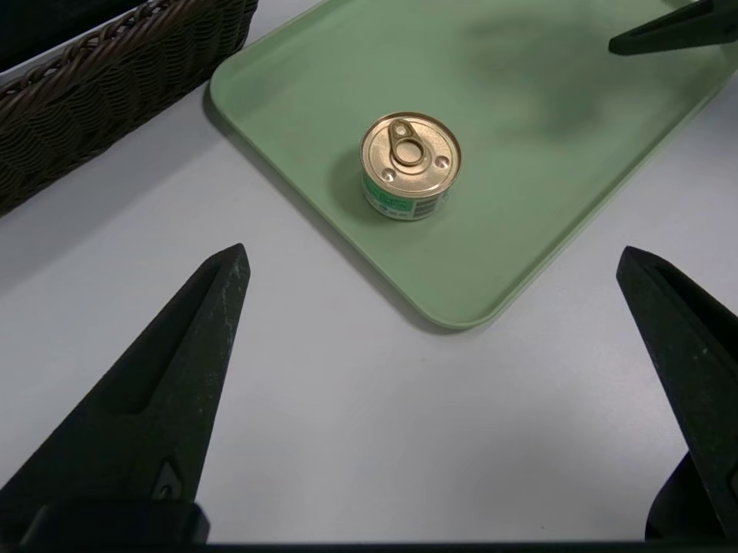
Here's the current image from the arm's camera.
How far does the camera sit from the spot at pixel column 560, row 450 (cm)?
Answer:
29 centimeters
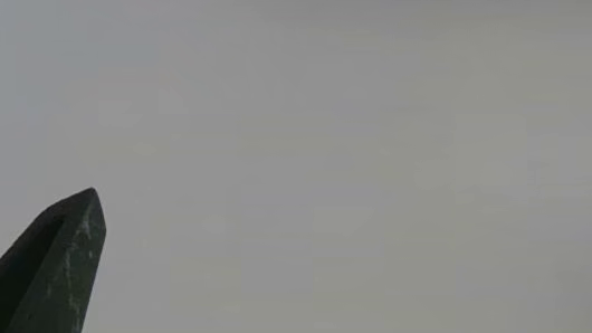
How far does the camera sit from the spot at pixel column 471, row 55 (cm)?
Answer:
38 centimeters
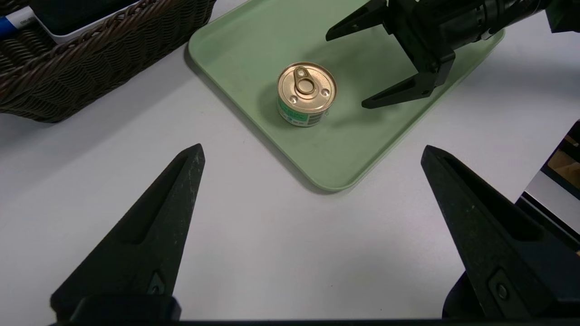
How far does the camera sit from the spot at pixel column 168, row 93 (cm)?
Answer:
35 centimeters
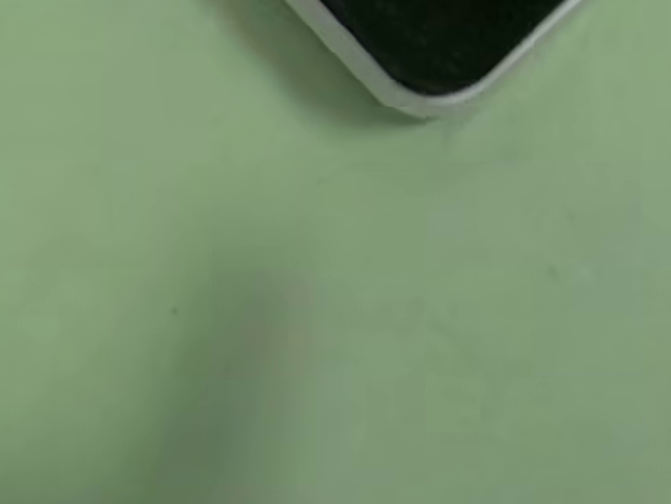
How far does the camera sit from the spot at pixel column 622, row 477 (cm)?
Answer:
23 centimeters
